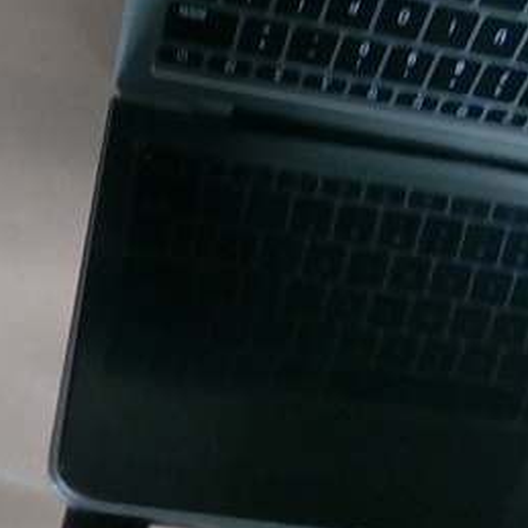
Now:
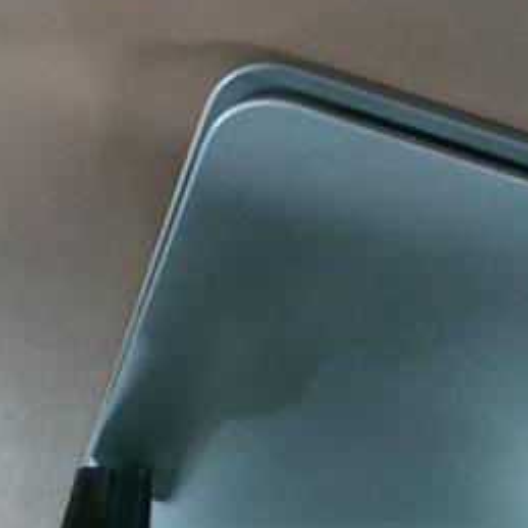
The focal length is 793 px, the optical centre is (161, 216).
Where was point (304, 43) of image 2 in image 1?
out of view
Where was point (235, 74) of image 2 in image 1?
out of view
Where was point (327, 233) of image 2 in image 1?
out of view
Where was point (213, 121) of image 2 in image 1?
out of view
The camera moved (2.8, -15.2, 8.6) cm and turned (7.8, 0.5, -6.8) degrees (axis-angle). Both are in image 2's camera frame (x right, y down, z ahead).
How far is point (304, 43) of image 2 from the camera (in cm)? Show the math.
In image 1: out of view, so can't triangulate
Estimated depth: about 12.3 cm
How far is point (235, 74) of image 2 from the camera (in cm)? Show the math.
In image 1: out of view, so can't triangulate
Estimated depth: about 12.5 cm
